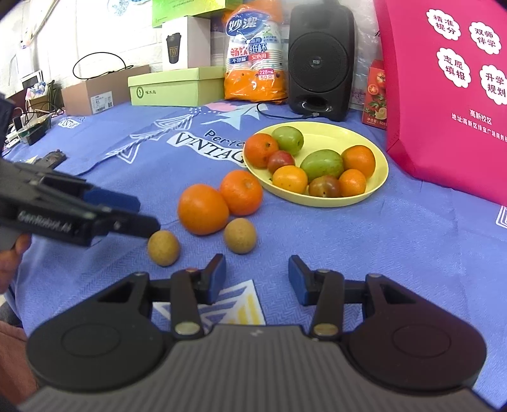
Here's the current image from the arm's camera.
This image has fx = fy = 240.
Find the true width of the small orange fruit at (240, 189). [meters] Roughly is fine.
Just about 0.04 meters.
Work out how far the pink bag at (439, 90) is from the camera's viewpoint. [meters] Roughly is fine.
I'd estimate 0.23 meters.
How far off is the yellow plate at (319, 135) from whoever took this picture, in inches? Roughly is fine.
14 inches from the camera.
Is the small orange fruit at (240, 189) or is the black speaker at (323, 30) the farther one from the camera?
The black speaker.
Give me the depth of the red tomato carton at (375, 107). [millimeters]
About 367 millimeters from the camera.
